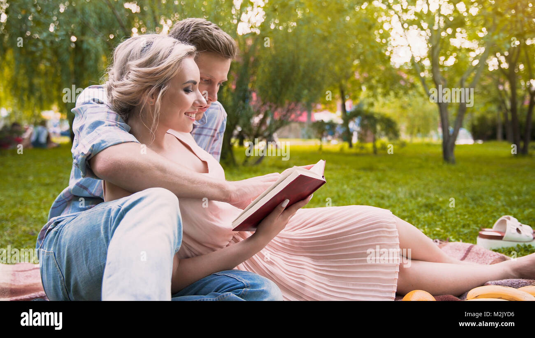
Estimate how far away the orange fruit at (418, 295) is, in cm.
223.4
